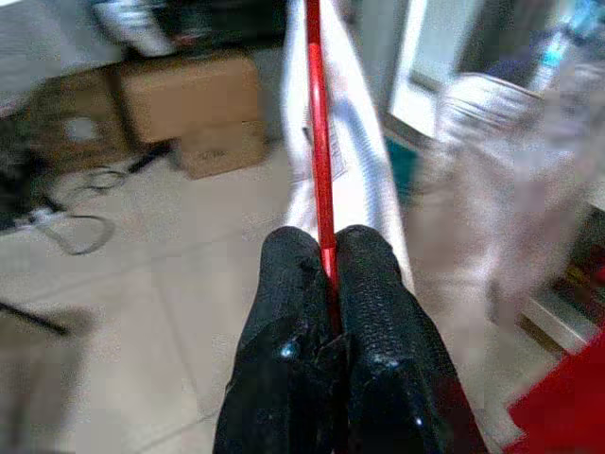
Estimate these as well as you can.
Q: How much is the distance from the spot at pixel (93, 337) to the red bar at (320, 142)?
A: 1086 millimetres.
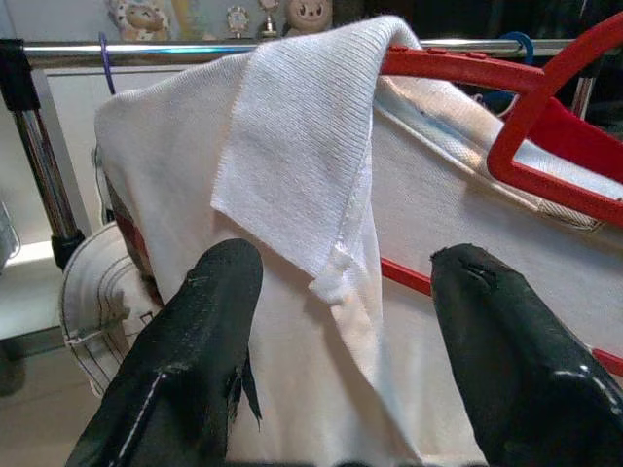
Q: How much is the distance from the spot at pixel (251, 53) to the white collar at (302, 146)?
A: 38 millimetres.
